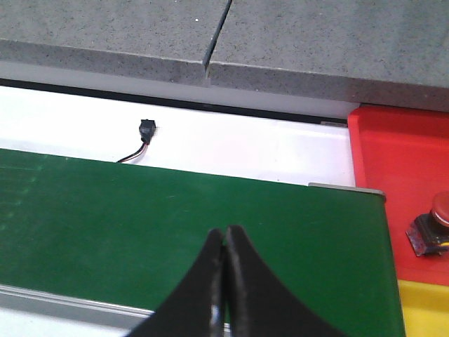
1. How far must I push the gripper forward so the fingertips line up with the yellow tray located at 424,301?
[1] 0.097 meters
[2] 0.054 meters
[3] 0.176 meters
[3]
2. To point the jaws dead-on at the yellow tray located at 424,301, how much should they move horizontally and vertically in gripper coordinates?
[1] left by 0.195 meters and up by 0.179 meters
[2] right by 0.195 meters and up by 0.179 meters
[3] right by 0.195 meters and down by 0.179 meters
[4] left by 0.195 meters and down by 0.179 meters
[3]
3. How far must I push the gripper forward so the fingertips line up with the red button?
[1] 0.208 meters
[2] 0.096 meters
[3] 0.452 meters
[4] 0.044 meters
[1]
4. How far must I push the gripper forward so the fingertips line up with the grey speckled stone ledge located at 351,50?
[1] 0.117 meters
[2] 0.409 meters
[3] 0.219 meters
[2]
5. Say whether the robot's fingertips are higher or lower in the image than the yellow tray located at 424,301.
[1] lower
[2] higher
[2]
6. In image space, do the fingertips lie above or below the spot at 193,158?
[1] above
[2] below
[2]
